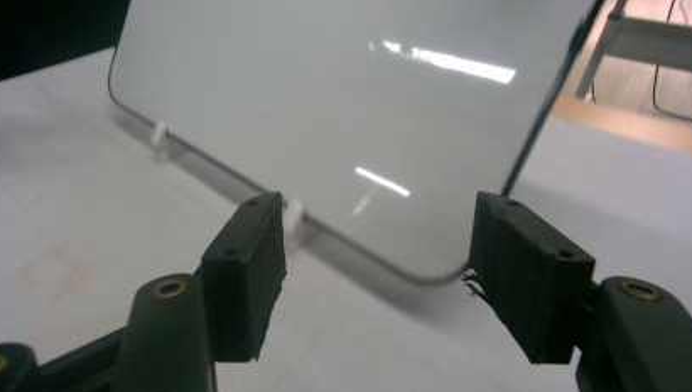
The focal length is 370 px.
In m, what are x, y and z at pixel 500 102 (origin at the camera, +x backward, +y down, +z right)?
(-0.188, -0.048, 0.079)

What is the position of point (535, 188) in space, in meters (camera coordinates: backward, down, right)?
(-0.296, -0.006, 0.154)

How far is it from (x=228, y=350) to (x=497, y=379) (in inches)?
6.54

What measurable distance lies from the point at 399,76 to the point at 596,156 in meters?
0.22

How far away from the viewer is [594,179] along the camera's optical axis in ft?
0.98

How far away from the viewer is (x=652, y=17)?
1358mm

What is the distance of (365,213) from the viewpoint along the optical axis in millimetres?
219

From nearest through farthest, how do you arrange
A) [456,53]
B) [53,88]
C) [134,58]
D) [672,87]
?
1. [456,53]
2. [134,58]
3. [53,88]
4. [672,87]

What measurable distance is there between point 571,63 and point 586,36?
1.3 cm

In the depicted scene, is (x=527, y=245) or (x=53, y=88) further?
(x=53, y=88)

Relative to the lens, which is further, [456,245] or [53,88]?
[53,88]

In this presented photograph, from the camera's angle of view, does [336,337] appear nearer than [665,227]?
Yes

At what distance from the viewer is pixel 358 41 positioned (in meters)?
0.23

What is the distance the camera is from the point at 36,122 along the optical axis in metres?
0.39

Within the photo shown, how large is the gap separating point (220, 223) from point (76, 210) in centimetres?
12.3

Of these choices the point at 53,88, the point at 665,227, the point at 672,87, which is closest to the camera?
the point at 665,227

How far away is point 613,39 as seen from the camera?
1.42m

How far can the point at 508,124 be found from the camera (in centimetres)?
18.5

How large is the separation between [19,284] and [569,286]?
312mm

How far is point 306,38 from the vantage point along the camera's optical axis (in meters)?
0.25

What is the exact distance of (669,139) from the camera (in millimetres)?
368

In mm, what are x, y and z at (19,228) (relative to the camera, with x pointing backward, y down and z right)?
(-278, 25, -250)
